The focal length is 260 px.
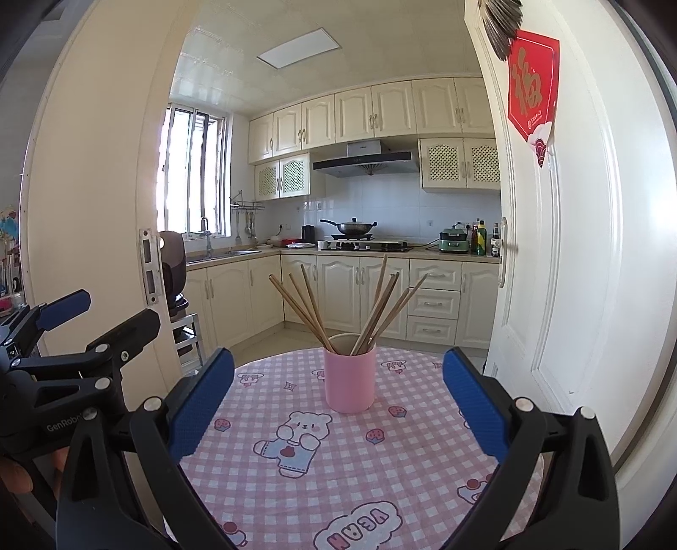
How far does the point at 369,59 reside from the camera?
151.3cm

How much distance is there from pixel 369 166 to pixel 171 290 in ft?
6.066

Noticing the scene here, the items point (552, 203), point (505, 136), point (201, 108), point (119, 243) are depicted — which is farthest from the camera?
point (201, 108)

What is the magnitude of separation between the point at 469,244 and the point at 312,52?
1923mm

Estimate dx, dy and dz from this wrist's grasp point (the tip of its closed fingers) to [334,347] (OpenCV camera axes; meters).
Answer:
(-0.008, 0.077, 0.276)

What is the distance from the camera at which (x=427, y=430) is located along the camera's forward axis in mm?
313

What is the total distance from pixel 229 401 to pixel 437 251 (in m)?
1.939

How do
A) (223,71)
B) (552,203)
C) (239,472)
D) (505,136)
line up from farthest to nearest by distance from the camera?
(223,71) → (505,136) → (552,203) → (239,472)

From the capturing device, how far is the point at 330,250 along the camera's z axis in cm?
230.8

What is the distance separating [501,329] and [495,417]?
2.894 ft

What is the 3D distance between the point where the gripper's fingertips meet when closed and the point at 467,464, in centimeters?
27.8

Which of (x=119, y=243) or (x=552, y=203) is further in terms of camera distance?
(x=552, y=203)

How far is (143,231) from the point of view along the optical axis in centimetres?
37.7

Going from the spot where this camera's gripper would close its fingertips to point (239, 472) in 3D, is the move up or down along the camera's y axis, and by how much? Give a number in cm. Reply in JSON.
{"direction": "down", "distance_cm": 20.7}

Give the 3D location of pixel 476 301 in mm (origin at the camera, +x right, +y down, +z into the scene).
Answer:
(1005, 193, 1718)

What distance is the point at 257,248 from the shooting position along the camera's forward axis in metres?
2.688

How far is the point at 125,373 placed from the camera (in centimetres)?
32.9

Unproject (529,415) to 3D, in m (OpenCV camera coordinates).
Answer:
(0.064, 0.047, 0.060)

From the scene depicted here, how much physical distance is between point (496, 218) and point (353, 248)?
52.47 inches

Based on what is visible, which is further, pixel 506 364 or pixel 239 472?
pixel 506 364

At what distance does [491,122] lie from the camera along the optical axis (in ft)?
5.000

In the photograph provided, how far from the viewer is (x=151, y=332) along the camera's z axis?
0.382 ft

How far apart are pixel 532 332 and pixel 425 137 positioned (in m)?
1.873

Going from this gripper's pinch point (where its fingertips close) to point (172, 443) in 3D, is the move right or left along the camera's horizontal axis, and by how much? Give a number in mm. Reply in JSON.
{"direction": "left", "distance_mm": 54}

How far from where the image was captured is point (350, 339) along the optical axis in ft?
1.372

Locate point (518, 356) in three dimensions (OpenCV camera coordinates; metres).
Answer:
(0.509, 0.228, 0.583)

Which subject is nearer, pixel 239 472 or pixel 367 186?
pixel 239 472
